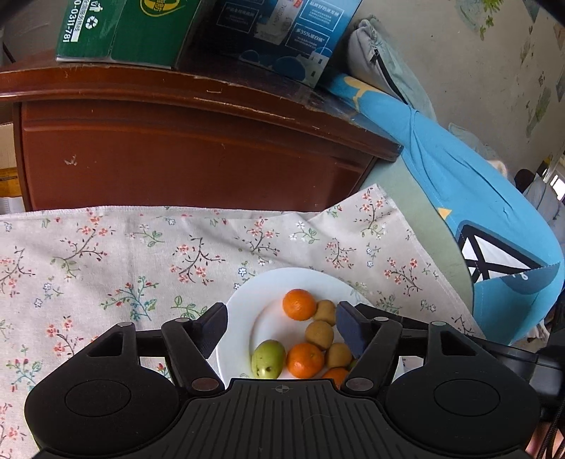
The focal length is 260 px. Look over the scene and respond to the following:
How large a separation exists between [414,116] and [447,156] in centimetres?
9.1

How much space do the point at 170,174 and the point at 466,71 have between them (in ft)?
3.76

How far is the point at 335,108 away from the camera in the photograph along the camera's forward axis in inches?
12.33

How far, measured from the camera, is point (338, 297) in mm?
304

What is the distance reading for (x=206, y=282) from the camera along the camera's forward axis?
0.835 ft

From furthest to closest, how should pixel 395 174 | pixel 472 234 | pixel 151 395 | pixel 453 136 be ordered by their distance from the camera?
pixel 395 174 → pixel 453 136 → pixel 472 234 → pixel 151 395

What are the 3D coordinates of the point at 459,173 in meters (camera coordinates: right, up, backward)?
(0.221, 0.089, -0.267)

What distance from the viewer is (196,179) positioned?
27.7cm

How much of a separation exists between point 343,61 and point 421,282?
0.46 meters

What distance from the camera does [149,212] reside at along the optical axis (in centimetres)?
26.9

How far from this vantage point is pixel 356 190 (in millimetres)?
396

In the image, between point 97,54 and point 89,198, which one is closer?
point 97,54

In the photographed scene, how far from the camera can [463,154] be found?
262mm

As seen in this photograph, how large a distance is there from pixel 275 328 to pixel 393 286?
18.9cm

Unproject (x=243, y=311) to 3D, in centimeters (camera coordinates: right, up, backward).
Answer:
(-3.7, -6.3, -23.8)

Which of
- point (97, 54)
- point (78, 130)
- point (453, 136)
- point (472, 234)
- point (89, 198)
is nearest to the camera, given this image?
point (97, 54)

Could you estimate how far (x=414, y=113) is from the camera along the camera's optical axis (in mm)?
328

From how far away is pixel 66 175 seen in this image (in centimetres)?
19.4

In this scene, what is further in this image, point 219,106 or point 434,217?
point 434,217

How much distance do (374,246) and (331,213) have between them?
8.1 centimetres

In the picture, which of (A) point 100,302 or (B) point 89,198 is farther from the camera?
(B) point 89,198

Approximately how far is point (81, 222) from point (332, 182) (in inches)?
12.77

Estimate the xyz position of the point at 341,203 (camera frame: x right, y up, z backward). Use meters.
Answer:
(0.084, 0.058, -0.369)
